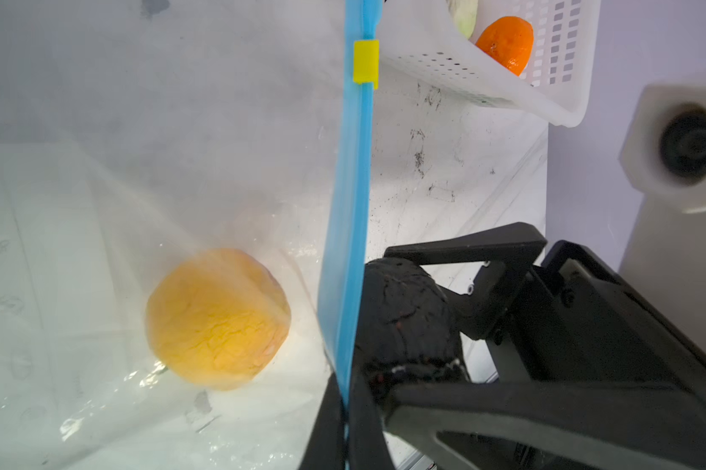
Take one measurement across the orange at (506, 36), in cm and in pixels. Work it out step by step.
Actual span: about 5.1 cm
Opposite edges: (490, 25), (530, 54)
Span in the image = sqrt((530 - 490)^2 + (54 - 25)^2) = 49 px
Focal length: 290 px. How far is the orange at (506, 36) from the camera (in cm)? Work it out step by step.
Distance = focal length * actual span / span in the image = 290 * 5.1 / 49 = 30.2 cm
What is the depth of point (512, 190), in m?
0.442
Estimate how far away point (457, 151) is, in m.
0.348
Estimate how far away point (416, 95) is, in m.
0.298
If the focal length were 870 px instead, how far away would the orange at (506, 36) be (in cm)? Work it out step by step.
Distance = focal length * actual span / span in the image = 870 * 5.1 / 49 = 90.6 cm
